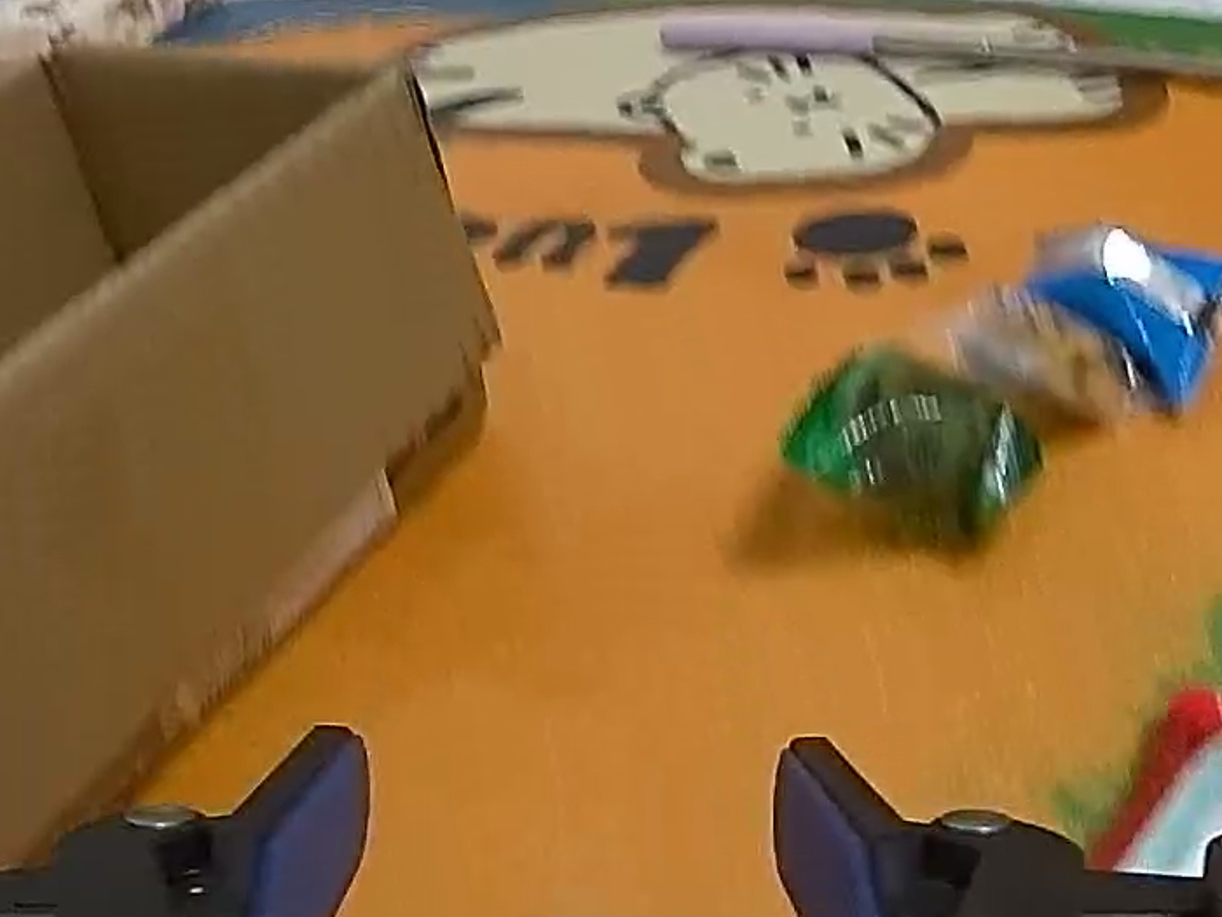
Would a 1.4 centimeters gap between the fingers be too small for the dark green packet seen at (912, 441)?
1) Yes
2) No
1
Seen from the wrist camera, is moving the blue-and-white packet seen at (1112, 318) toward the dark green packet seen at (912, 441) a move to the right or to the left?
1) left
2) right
1
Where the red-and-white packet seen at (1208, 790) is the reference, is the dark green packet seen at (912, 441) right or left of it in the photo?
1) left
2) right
1
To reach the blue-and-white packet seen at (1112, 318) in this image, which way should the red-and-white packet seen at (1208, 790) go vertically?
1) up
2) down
1
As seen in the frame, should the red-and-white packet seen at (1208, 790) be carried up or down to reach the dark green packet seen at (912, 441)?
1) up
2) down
1
